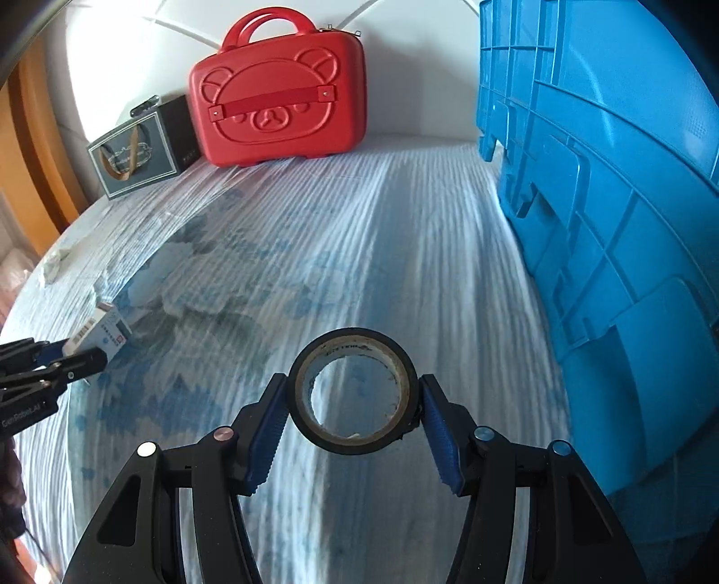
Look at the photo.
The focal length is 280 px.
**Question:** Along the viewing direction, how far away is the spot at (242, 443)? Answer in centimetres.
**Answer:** around 6.9 centimetres

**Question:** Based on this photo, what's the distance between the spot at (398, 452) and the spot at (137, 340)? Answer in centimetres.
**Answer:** around 26.0 centimetres

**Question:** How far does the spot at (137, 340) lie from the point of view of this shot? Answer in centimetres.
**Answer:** around 21.6 centimetres

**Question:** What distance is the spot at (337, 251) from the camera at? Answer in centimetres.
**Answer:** around 27.5 centimetres

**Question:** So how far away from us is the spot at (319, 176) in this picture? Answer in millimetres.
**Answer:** around 389 millimetres

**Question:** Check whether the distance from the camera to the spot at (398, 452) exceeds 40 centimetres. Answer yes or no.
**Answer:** no

